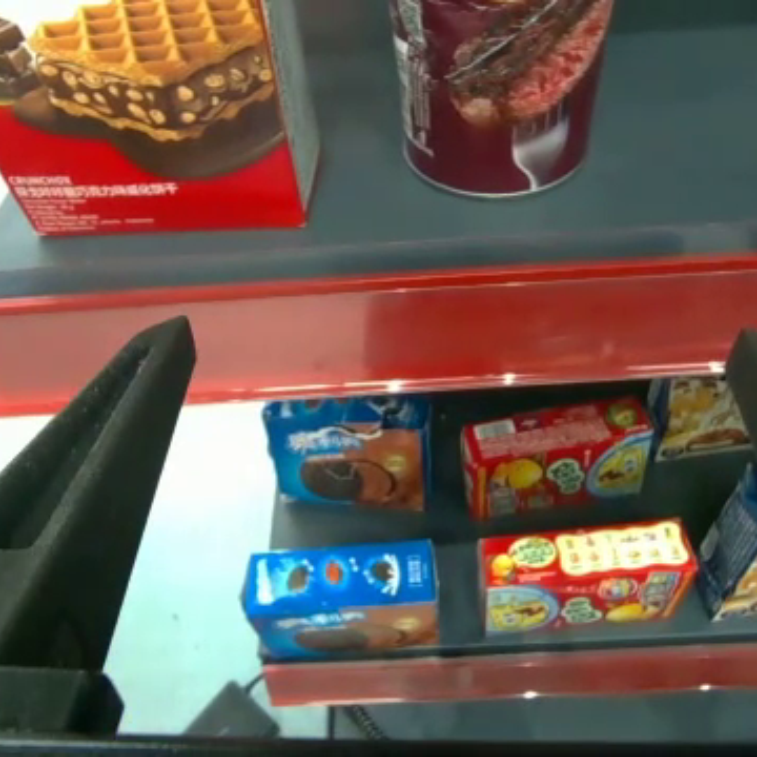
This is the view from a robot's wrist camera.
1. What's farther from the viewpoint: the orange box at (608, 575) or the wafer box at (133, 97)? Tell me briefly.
The orange box is further away.
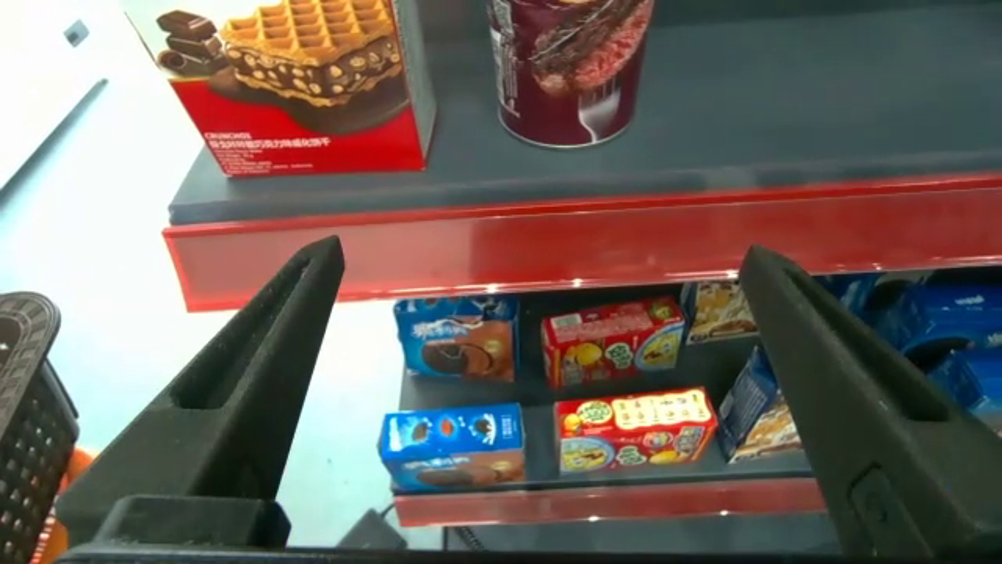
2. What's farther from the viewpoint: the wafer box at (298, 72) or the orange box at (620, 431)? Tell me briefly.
The orange box is further away.
